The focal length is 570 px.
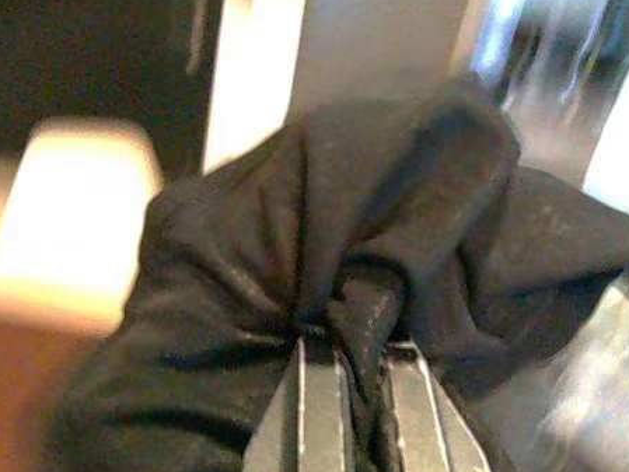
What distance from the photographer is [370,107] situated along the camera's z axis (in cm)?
12.4

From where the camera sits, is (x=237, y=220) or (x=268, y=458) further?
(x=237, y=220)

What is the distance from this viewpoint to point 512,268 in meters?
0.119

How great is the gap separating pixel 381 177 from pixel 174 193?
0.185 ft

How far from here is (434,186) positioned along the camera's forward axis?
4.50 inches

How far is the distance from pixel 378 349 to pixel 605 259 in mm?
63

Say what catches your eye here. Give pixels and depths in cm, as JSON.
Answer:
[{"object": "black garment", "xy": [324, 248], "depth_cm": 10.4}]

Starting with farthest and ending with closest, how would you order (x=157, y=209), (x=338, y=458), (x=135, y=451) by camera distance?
1. (x=157, y=209)
2. (x=135, y=451)
3. (x=338, y=458)

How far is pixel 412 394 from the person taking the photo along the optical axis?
8.4 cm

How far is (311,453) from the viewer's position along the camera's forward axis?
0.073m

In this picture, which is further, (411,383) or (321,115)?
(321,115)

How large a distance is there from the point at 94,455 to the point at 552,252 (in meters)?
0.099

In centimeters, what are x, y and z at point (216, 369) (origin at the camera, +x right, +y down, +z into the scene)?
(-1.9, 2.6, 11.3)

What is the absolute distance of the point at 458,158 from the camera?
11.7cm

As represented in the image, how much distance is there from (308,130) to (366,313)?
1.80 inches

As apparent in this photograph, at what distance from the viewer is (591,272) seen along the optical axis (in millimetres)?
123

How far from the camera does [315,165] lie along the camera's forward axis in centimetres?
11.4

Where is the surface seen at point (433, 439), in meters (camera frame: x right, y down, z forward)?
(0.016, 0.028, 0.078)
